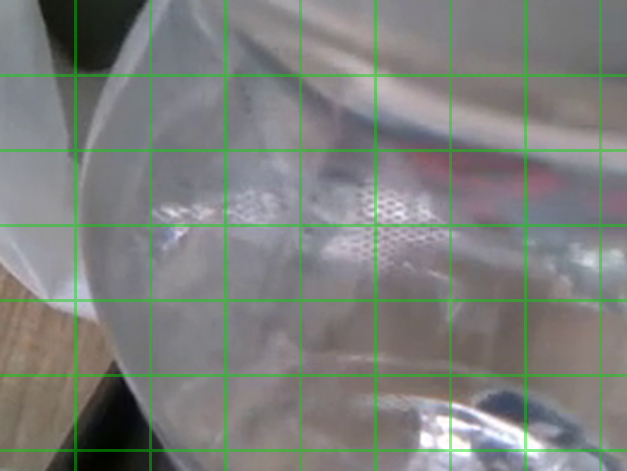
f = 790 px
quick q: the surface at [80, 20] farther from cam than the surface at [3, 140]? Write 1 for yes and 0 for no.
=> 1
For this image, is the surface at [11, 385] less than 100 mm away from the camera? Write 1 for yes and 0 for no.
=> 0
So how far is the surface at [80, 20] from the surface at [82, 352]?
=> 114 mm.
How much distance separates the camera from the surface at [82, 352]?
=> 266 mm.
